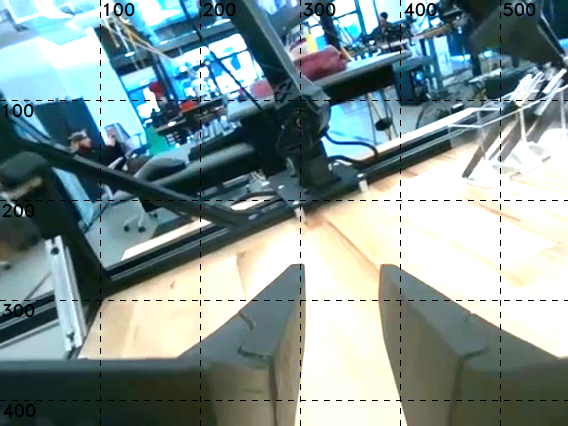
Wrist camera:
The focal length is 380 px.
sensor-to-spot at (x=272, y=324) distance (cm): 6.9
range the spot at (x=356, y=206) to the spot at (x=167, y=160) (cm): 56.4
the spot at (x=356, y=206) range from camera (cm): 53.1
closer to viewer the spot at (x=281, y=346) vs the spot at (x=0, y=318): spot at (x=281, y=346)
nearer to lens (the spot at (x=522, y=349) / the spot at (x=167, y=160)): spot at (x=522, y=349)
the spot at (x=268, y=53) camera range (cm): 52.6
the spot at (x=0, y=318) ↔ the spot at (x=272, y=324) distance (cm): 64.5
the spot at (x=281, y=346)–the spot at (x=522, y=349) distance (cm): 3.9
